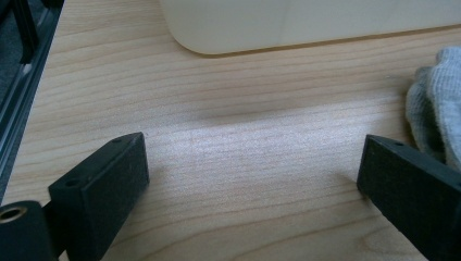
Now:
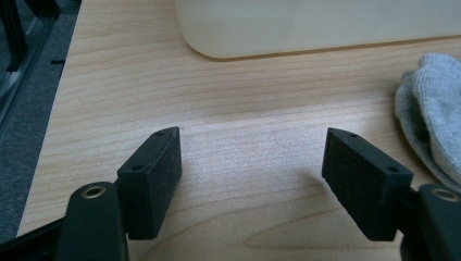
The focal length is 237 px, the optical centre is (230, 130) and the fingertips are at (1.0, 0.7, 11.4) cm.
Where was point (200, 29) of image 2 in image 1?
[185, 23]
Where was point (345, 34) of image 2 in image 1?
[351, 24]
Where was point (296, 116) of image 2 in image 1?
[291, 120]
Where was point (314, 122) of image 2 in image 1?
[312, 126]
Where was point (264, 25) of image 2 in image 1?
[256, 17]
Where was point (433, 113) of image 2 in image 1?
[450, 121]
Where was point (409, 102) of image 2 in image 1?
[422, 105]
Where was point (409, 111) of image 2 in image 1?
[421, 115]
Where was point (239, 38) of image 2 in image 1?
[229, 32]
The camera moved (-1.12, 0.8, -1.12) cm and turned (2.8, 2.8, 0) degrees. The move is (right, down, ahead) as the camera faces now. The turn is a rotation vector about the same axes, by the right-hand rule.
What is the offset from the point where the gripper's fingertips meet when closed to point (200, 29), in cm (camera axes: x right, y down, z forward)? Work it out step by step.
In image 1: (185, 23)
Lens distortion: small
Without the rotation = (185, 23) rotated by (-2.8, -2.8, 0) degrees = (174, 36)
Shift in x = 174 - 200 = -26 px
Pixels from centre = 174 - 230 = -56 px
Depth = (focal length * move right - pixels from centre * move ahead) / shift = (237 * (-1.12) - (-56) * (-1.12)) / (-26) = (-265.44 - 62.72) / (-26) = -328.16 / (-26) = 12.6 cm
Right of the camera = (x - centre x) * depth / focal length = (200 - 230) * 12.6 / 237 = -1.6 cm
Down from the camera = (y - centre y) * depth / focal length = (29 - 130) * 12.6 / 237 = -5.4 cm
From the fingertips = (right, down, depth) - fingertips = (-1.6, -5.4, 12.6) - (1.0, 0.7, 11.4) = (-2.6, -6.1, 1.2) cm
Would the fingertips close on that exact spot? no
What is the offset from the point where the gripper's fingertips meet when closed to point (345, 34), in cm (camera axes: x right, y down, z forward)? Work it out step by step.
In image 1: (351, 24)
Lens distortion: small
Without the rotation = (351, 24) rotated by (-2.8, -2.8, 0) degrees = (335, 40)
Shift in x = 335 - 345 = -10 px
Pixels from centre = 335 - 230 = 105 px
Depth = (focal length * move right - pixels from centre * move ahead) / shift = (237 * (-1.12) - 105 * (-1.12)) / (-10) = (-265.44 - (-117.6)) / (-10) = -147.84 / (-10) = 14.8 cm
Right of the camera ~ 7.2 cm
Down from the camera ~ -6.1 cm
From the fingertips = (right, down, depth) - fingertips = (7.2, -6.1, 14.8) - (1.0, 0.7, 11.4) = (6.2, -6.8, 3.4) cm
Would the fingertips close on that exact spot? no
